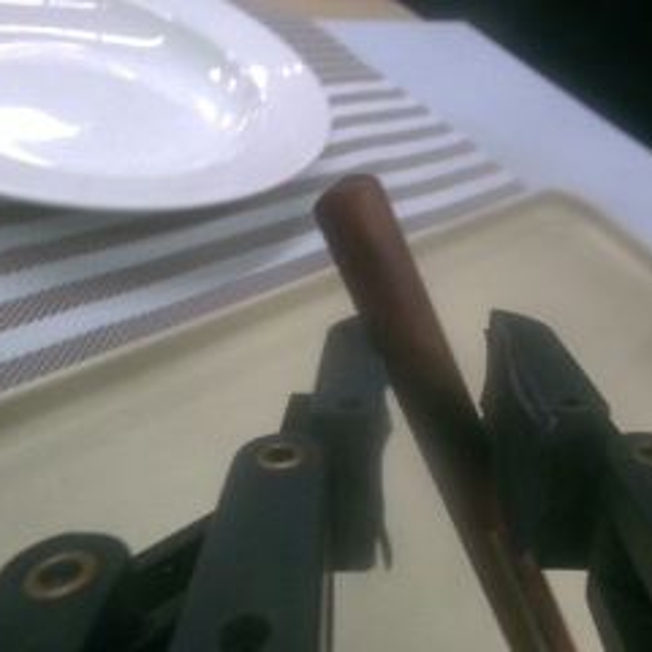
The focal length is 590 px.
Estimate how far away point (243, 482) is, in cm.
6.5
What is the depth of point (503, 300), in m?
0.28
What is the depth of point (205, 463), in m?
0.17
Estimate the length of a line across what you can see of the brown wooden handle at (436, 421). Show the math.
Actual size ≈ 1.0 cm
Endpoints: (413, 432), (473, 406)
Size in pixels = √((473 − 413)² + (432 − 406)²) = 65 px
